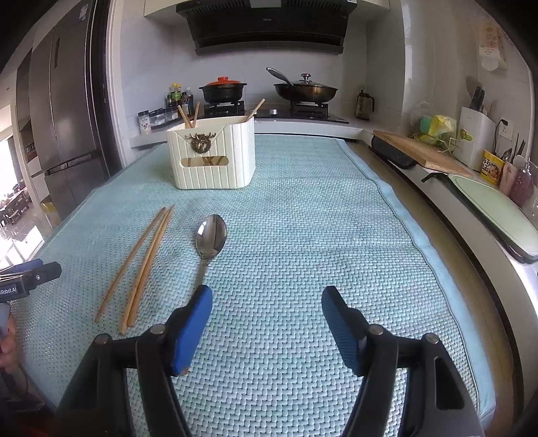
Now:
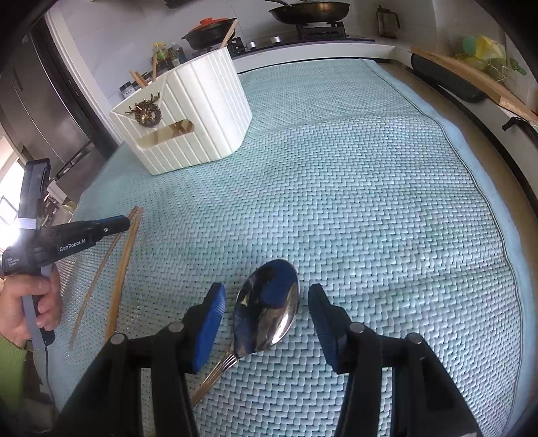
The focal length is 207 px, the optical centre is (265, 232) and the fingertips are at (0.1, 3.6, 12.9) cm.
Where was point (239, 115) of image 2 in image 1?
[251, 164]
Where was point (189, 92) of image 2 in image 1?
[234, 141]
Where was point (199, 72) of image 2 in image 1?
[242, 130]
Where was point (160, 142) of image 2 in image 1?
[199, 165]
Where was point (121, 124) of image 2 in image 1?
[176, 143]
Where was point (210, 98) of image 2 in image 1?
[243, 148]
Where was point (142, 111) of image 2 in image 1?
[199, 140]
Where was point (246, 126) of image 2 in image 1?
[252, 173]
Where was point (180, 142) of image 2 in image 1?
[213, 170]
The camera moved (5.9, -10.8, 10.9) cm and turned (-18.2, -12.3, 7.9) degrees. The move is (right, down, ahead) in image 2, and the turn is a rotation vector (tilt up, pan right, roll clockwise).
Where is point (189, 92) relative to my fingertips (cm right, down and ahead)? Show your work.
Same point in image 1: (234, 141)
Lens distortion: too large to triangulate
Estimated depth ≈ 16.1 cm
Right of the camera ≈ -7.6 cm
Down from the camera ≈ -13.9 cm
From the fingertips = (right, down, depth) - fingertips = (-7.6, -13.9, 16.1) - (0.1, 3.6, 12.9) = (-7.7, -17.5, 3.2) cm
Would the fingertips close on that exact spot? no
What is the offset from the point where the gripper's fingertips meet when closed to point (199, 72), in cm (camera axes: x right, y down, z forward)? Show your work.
Same point in image 1: (242, 130)
Lens distortion: too large to triangulate
Estimated depth ≈ 14.9 cm
Right of the camera ≈ -6.5 cm
Down from the camera ≈ -15.7 cm
From the fingertips = (right, down, depth) - fingertips = (-6.5, -15.7, 14.9) - (0.1, 3.6, 12.9) = (-6.6, -19.3, 2.0) cm
Would the fingertips close on that exact spot? no
